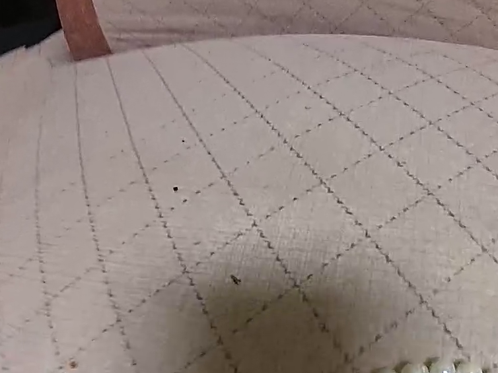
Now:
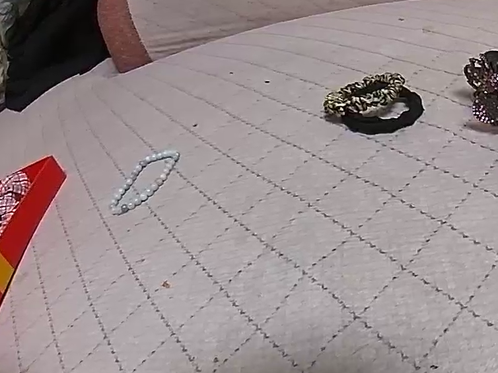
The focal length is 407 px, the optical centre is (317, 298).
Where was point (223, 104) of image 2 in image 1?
[130, 313]
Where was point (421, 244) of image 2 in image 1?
out of view
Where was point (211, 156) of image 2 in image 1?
out of view
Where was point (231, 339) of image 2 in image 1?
out of view
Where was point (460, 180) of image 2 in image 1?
out of view
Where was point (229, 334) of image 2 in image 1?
out of view
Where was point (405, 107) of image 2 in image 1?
out of view
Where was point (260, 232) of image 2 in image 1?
out of view
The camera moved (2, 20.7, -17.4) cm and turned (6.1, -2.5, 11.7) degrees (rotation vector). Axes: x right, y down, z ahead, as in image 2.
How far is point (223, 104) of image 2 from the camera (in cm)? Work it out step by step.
Match in image 1: (130, 313)
Lens distortion: too large to triangulate
Depth ~ 32.3 cm
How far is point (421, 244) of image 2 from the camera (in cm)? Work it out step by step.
Match in image 1: out of view, so can't triangulate
Depth ~ 18.8 cm
